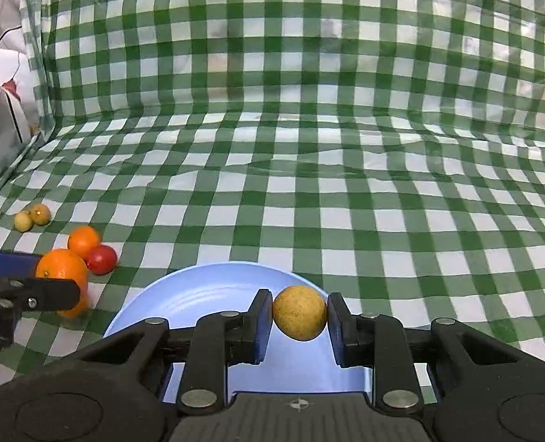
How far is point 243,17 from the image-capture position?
0.471 metres

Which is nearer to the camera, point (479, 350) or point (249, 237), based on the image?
point (479, 350)

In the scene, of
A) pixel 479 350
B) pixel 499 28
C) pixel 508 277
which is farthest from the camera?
pixel 499 28

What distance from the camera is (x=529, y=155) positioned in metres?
0.450

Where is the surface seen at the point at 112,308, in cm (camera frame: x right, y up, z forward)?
(-14.9, -8.0, 28.4)

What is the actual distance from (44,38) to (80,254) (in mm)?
463

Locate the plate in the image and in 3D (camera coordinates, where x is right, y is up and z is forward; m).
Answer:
(194, 297), at (-0.068, -0.065, 0.284)

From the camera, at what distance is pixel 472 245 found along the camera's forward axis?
32.8 cm

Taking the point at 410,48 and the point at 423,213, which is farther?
the point at 410,48

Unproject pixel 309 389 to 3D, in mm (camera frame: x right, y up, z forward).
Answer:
(25, -122, 227)

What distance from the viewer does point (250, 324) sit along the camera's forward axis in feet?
0.356

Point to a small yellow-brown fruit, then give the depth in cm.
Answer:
[299,313], 12.6 cm

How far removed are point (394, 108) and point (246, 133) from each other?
255 millimetres

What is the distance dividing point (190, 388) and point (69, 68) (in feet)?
2.140

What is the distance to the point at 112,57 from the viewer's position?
50.6cm

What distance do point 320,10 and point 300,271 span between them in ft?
1.334

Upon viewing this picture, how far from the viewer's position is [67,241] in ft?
1.129

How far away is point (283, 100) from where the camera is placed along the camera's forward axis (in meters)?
0.546

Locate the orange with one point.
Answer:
[61,272]

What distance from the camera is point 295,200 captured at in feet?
1.265
